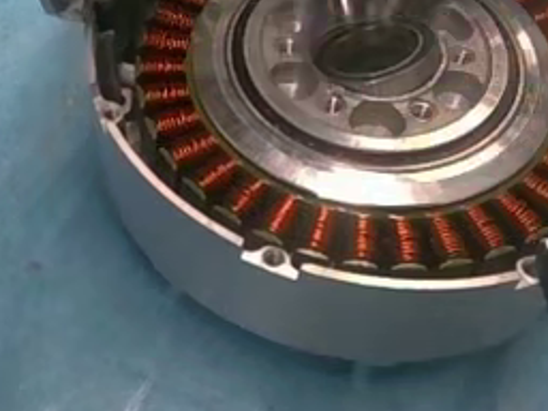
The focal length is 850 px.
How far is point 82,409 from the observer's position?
13.1cm

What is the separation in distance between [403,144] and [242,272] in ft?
0.10

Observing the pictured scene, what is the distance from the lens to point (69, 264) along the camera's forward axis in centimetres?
14.3

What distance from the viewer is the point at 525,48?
141 millimetres

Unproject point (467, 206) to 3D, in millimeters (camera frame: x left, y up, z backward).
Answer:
(-27, 0, -125)

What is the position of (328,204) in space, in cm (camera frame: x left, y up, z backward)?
(-0.8, 0.0, -12.3)

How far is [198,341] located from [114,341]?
0.01m

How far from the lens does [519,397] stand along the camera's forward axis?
140mm

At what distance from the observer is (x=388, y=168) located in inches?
4.96

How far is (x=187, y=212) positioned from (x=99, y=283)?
0.121 feet

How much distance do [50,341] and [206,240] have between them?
0.04 m

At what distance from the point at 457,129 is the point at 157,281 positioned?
2.13 inches

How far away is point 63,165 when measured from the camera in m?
0.15

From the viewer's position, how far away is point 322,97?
0.430ft

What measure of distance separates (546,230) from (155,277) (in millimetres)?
62

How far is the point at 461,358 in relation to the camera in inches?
5.60

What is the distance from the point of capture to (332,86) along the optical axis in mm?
132

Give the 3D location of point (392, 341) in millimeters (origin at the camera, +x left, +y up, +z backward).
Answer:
(-16, -19, -119)
